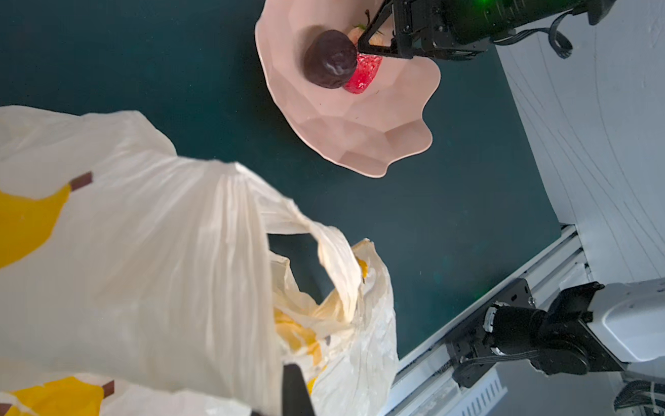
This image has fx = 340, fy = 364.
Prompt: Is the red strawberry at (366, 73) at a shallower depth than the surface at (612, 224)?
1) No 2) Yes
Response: 2) Yes

